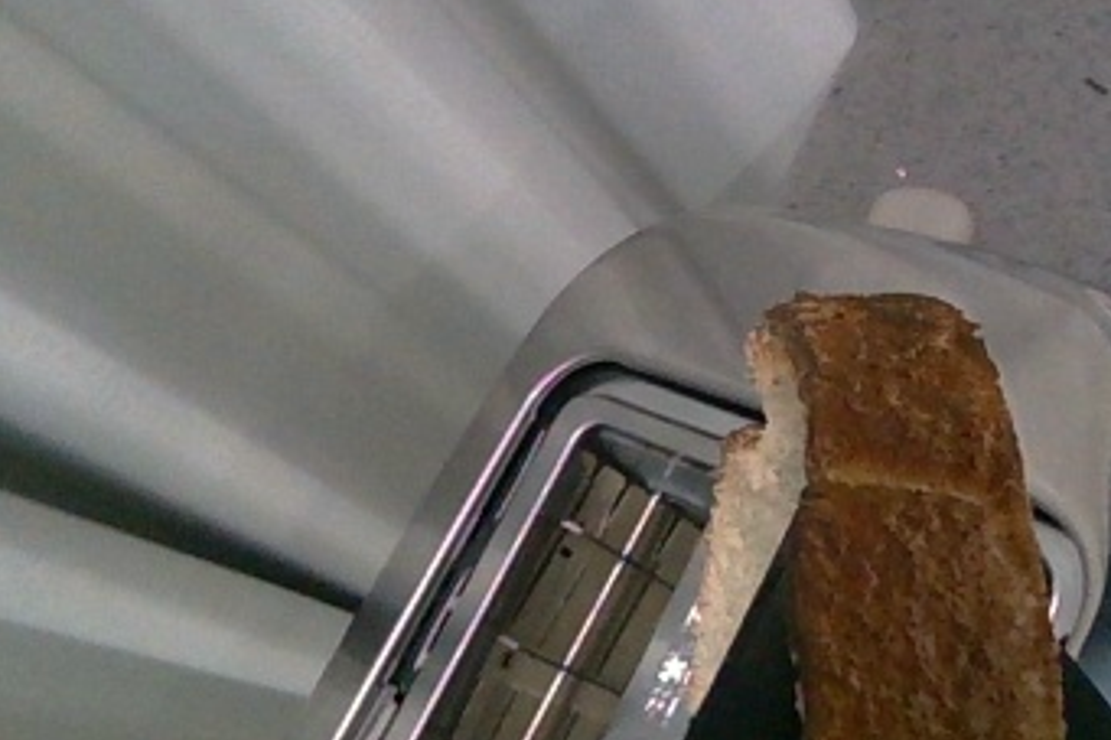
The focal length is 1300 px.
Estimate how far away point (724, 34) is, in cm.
48.5
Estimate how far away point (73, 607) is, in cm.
32.5
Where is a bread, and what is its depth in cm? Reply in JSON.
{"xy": [926, 653], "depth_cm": 6.9}
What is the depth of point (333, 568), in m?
0.403
